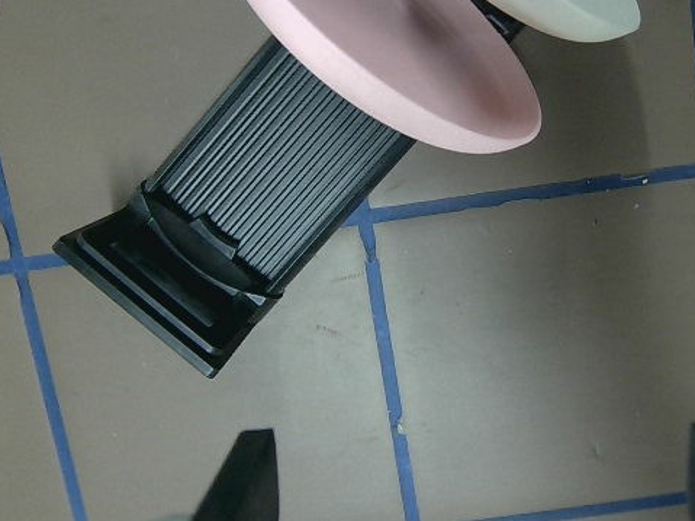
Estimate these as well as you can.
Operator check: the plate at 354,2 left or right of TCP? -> Left
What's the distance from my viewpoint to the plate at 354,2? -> 364 millimetres
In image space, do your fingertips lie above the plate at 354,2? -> No
